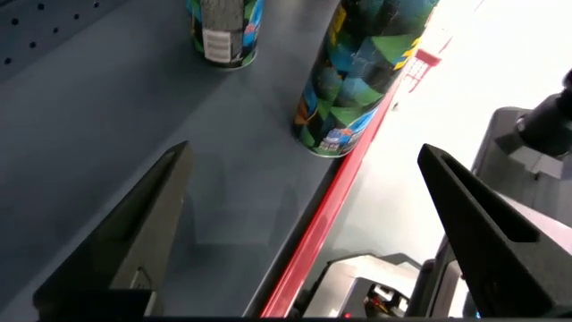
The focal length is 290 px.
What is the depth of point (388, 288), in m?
0.967
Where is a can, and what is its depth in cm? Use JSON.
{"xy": [376, 28], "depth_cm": 15.7}
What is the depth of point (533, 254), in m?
0.076
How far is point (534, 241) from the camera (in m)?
0.081
